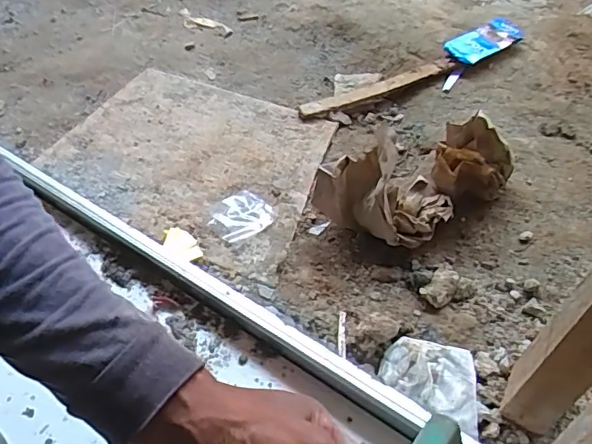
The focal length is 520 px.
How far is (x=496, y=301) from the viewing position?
52.0 cm

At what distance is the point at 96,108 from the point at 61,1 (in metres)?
0.360

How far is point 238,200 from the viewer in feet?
2.039

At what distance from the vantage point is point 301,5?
3.017 feet

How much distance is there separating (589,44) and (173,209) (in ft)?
2.115

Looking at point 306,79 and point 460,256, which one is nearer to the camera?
point 460,256

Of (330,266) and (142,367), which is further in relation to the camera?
(330,266)

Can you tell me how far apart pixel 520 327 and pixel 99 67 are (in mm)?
736

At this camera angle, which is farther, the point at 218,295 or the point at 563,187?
the point at 563,187

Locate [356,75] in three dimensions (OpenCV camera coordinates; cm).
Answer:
(9.4, -22.8, 80.3)

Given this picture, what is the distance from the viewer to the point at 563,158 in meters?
0.629

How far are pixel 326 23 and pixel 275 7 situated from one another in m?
0.123

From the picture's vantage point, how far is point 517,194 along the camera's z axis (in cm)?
59.4

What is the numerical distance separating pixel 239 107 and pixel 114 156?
195 mm

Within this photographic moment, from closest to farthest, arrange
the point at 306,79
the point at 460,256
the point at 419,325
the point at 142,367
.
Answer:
1. the point at 142,367
2. the point at 419,325
3. the point at 460,256
4. the point at 306,79

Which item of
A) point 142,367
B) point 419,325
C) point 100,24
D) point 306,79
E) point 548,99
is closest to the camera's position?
point 142,367

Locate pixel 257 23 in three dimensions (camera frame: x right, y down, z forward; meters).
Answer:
(-0.070, -0.356, 0.917)

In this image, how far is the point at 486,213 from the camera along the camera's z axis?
1.925 ft

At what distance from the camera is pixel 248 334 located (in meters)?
0.456

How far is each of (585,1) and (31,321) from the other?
0.999 metres

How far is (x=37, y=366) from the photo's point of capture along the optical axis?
284 mm

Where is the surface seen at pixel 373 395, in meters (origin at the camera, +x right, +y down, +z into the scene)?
(0.059, 0.132, 0.393)

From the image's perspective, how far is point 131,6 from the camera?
3.153 ft
